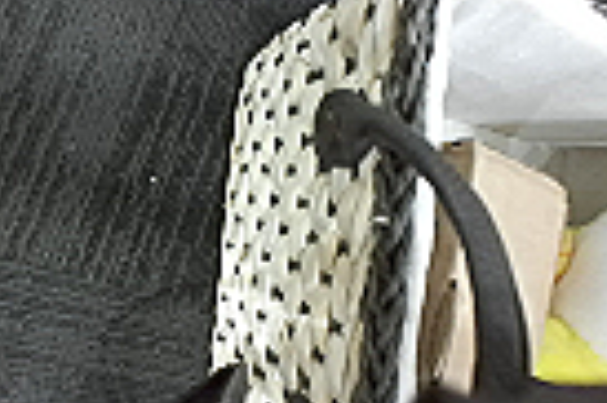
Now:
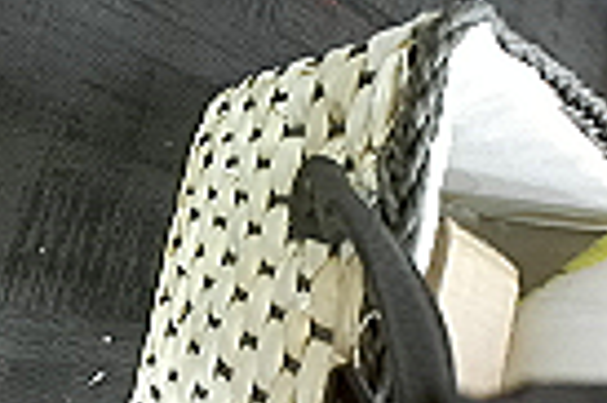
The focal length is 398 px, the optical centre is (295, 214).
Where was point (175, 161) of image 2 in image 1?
hidden
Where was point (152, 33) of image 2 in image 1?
out of view
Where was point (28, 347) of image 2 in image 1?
[122, 355]
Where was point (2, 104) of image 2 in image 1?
out of view
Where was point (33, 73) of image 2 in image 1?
out of view
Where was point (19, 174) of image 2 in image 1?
[141, 43]
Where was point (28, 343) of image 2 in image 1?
[123, 347]
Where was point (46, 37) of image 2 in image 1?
out of view
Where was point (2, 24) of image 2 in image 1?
out of view
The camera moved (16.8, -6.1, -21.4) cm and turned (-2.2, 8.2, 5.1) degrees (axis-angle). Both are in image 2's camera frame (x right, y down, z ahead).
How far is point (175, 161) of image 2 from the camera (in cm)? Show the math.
Same point in image 1: hidden, so can't triangulate
Depth by eye ≈ 54.1 cm
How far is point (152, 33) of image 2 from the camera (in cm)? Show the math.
Same point in image 1: out of view, so can't triangulate
Depth by eye ≈ 51.6 cm
